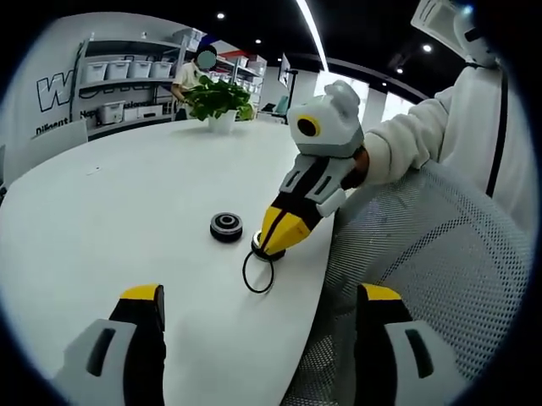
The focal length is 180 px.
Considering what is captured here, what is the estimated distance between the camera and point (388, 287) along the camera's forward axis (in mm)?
150

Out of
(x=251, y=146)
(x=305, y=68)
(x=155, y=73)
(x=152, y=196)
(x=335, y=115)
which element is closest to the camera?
(x=335, y=115)

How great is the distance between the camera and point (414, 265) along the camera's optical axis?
129mm

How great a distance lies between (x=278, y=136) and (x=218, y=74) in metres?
2.992

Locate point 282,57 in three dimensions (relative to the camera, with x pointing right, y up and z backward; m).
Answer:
(0.175, 1.767, -1.573)

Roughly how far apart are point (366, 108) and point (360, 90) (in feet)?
2.062

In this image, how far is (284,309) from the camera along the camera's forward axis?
156 mm

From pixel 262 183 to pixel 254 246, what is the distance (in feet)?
0.679

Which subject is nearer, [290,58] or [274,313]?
[274,313]

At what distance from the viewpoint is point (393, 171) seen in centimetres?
21.6

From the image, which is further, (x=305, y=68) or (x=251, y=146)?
(x=305, y=68)

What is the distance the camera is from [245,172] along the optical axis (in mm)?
437

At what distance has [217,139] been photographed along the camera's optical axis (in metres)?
0.703

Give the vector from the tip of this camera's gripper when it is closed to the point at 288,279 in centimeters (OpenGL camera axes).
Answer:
(2.0, -2.4, -7.4)

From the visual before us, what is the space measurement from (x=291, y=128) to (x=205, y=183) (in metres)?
0.227

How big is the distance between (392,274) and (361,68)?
555.1 cm

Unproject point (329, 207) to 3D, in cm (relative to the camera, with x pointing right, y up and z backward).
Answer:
(6.0, -0.1, -16.7)

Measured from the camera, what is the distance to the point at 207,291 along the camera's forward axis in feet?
0.517

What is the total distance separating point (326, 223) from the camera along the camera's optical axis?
0.301m

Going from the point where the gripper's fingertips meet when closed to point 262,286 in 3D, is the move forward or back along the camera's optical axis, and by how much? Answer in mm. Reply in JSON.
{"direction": "forward", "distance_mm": 61}

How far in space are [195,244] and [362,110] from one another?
5878 mm

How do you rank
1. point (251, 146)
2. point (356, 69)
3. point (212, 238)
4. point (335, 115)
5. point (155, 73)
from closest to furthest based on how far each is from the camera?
point (335, 115) < point (212, 238) < point (251, 146) < point (155, 73) < point (356, 69)

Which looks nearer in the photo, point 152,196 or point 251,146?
point 152,196

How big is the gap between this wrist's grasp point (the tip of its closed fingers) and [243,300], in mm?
60

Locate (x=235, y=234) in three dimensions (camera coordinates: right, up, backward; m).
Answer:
(-0.041, -0.035, -0.221)

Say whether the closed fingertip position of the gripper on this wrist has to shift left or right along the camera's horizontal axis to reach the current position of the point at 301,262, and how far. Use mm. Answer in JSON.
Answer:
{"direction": "right", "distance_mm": 38}

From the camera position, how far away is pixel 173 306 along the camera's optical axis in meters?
0.132
